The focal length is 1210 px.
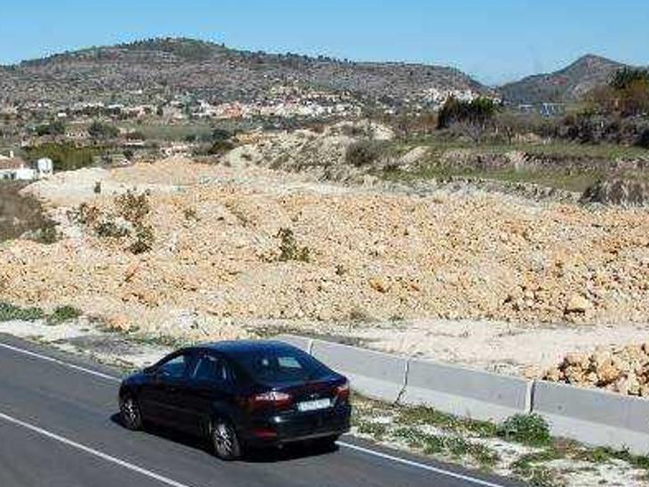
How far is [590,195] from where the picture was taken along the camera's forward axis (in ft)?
215

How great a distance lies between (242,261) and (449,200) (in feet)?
76.3

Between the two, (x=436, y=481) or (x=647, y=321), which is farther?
(x=647, y=321)

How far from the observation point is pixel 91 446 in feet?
53.7

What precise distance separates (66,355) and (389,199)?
37.1m

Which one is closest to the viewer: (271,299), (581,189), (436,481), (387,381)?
(436,481)

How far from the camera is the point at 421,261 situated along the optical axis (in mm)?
39411

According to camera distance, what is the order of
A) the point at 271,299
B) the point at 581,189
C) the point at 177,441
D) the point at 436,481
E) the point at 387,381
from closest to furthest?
the point at 436,481 → the point at 177,441 → the point at 387,381 → the point at 271,299 → the point at 581,189

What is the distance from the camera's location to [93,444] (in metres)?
16.5

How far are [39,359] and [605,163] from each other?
175ft

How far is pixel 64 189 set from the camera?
246 ft

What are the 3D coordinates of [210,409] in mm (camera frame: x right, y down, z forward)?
(-1470, 2141, 15568)

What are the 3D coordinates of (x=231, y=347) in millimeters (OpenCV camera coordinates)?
(-1242, 1390, 16051)

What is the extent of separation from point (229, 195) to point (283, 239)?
901 inches

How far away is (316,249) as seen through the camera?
4170cm

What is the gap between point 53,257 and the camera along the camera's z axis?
4229 centimetres

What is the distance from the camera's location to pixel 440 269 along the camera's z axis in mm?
36608

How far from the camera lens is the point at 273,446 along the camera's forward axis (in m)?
15.2

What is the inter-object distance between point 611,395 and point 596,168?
58.5 m

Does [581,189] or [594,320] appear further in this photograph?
[581,189]

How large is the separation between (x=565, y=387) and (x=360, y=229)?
3228cm

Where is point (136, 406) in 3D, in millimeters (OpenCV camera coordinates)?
(-2708, 2344, 17293)

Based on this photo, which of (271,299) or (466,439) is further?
(271,299)
